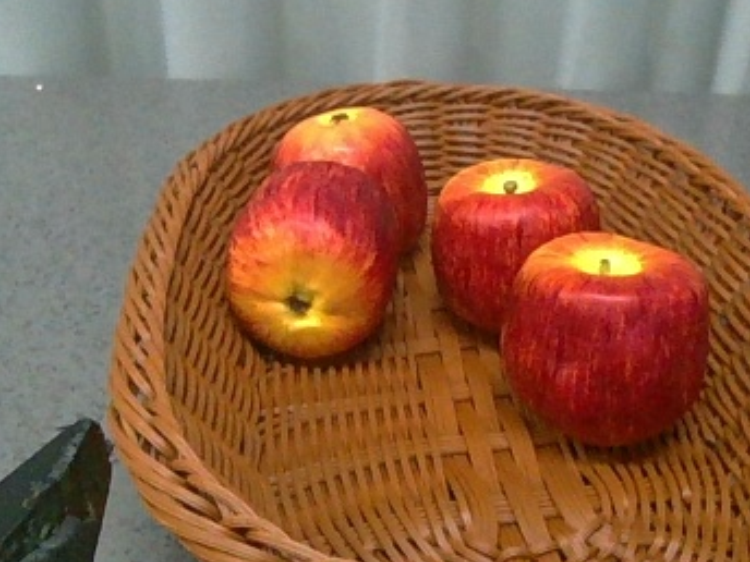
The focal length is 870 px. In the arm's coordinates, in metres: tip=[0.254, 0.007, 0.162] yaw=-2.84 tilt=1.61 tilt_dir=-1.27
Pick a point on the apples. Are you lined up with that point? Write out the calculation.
Apples: pixel (605, 334)
Where the gripper would land if it went straight down: below the image
Offset right in the image ≈ 0.064 m
Offset up in the image ≈ 0.148 m
Image right, in the arm's axes = (cos(yaw), sin(yaw)) = (cos(-2.84), sin(-2.84)) = (-0.955, -0.297)
Image up, in the arm's axes = (-sin(yaw), cos(yaw)) = (0.297, -0.955)
Move = offset right × image right + offset up × image up = 0.064 × (-0.955, -0.297) + 0.148 × (0.297, -0.955) = (-0.017, -0.160) m
Target = tip + move = (0.254, 0.007) + (-0.017, -0.160) = (0.237, -0.153) m
Length of the move = √((-0.017)² + (-0.160)²) = 0.161 m
Lined up (within 0.02 m)? 0.161 ≥ 0.02, so no
